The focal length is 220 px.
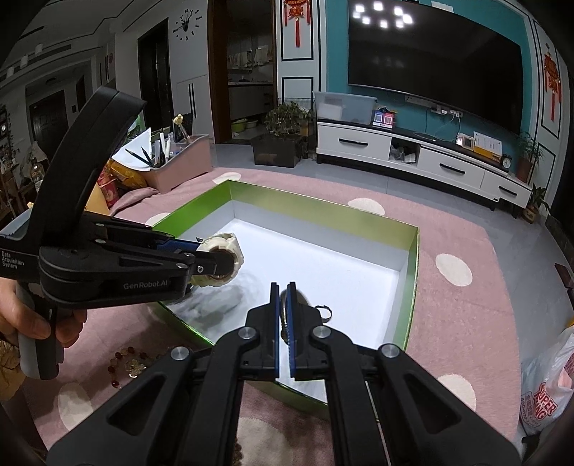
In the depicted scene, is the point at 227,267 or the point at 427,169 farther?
the point at 427,169

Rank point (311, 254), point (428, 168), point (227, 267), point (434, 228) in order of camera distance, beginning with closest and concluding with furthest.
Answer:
point (227, 267)
point (311, 254)
point (434, 228)
point (428, 168)

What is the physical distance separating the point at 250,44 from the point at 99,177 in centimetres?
424.2

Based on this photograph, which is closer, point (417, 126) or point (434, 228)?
point (434, 228)

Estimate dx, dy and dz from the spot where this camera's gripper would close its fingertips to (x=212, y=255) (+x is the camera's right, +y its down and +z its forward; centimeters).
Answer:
(-5.8, -1.9, 3.8)

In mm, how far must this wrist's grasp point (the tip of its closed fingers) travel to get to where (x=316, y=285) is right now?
132

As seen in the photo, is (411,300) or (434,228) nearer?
(411,300)

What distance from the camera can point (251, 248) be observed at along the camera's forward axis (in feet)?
1.011

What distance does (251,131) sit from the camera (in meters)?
3.101

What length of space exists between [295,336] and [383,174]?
1.847m

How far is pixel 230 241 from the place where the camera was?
186mm

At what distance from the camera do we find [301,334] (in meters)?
0.082

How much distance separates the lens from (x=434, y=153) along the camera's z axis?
4.286 ft

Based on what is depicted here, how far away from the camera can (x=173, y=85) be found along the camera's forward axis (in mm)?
2308

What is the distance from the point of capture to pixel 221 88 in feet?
7.430

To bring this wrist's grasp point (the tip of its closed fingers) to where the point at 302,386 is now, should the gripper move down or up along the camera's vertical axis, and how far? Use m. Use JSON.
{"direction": "down", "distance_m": 0.097}

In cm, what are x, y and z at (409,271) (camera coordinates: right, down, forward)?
(12.5, 3.9, 19.3)

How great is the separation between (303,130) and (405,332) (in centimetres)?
196.8

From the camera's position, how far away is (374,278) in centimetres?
25.6

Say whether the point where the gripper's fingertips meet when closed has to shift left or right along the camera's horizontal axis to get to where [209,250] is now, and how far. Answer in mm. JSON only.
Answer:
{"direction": "left", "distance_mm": 62}

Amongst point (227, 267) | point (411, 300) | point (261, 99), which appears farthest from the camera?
point (261, 99)

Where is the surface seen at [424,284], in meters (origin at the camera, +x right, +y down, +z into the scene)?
(0.184, 0.068, 0.241)

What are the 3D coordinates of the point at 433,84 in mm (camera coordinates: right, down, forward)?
(1212, -1212, 1173)

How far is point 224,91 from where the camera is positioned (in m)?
2.321

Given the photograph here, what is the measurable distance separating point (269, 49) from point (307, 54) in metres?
2.229

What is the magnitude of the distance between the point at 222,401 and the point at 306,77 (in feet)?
7.256

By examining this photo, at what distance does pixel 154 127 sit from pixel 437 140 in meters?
4.103
